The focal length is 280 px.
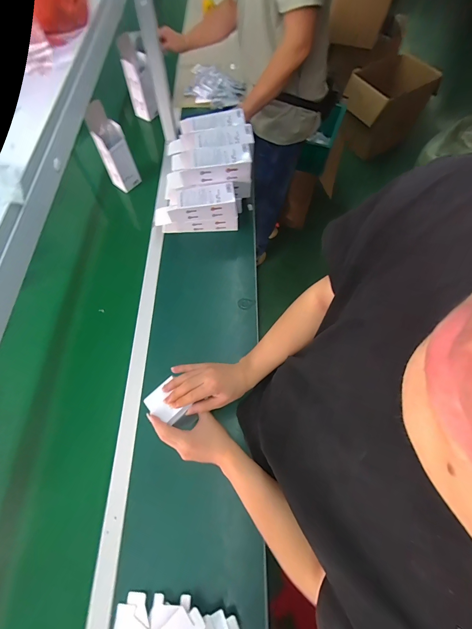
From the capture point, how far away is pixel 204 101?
113.0 centimetres

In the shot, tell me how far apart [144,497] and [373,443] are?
569 mm

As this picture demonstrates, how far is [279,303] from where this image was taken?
174.0cm

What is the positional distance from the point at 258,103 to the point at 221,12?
0.272m

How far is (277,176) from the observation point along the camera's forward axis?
1437 millimetres

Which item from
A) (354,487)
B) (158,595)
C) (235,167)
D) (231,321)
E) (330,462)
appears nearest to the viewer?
(354,487)

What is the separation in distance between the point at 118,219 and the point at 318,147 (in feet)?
3.209

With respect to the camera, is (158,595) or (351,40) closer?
(158,595)

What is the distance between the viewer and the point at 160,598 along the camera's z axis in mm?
535

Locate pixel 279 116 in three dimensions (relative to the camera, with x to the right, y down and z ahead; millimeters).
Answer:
(152, -688, 983)

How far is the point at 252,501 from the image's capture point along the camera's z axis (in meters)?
0.471

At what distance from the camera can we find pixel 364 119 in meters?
1.902

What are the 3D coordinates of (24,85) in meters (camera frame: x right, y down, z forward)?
(-0.328, -0.356, 0.439)

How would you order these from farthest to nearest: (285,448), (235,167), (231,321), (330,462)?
(231,321), (235,167), (285,448), (330,462)

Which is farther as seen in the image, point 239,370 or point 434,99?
point 434,99

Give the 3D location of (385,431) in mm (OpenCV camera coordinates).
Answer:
(127, 99, 239)

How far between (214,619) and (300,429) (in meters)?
0.442

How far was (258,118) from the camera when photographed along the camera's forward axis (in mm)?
1029

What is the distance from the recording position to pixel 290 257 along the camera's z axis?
1.820 metres

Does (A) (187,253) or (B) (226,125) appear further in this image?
(A) (187,253)

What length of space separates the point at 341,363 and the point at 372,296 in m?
0.085

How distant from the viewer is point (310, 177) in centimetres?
144.6

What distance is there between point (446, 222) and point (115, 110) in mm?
1281
